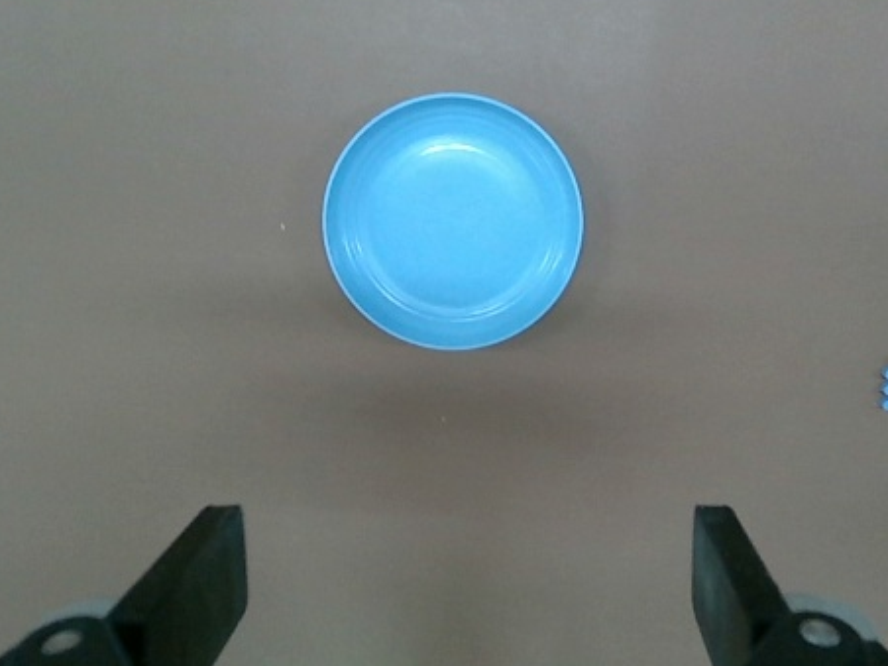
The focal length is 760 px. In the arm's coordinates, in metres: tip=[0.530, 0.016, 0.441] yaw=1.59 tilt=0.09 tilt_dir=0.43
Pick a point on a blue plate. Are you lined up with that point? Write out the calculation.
Blue plate: at (454, 205)
Where the gripper would land: (484, 217)
Offset right in the image ≈ -0.024 m
Offset up in the image ≈ 0.009 m
Image right, in the arm's axes = (cos(yaw), sin(yaw)) = (cos(1.59), sin(1.59)) = (-0.019, 1.000)
Image up, in the arm's axes = (-sin(yaw), cos(yaw)) = (-1.000, -0.019)
Move = offset right × image right + offset up × image up = -0.024 × (-0.019, 1.000) + 0.009 × (-1.000, -0.019) = (-0.009, -0.024) m
Goal = tip + move = (0.530, 0.016) + (-0.009, -0.024) = (0.521, -0.008) m
Length of the move = √((-0.009)² + (-0.024)²) = 0.026 m
Lined up (within 0.02 m)? 0.026 ≥ 0.02, so no
